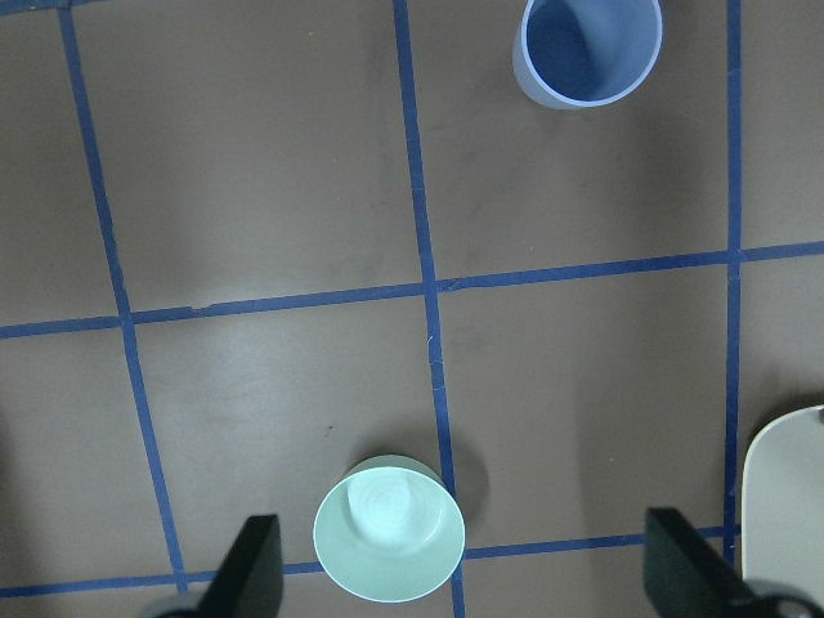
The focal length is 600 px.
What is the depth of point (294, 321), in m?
0.472
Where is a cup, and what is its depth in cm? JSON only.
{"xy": [390, 534], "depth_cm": 50.9}
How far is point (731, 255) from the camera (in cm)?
45.6
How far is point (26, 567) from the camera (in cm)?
52.3
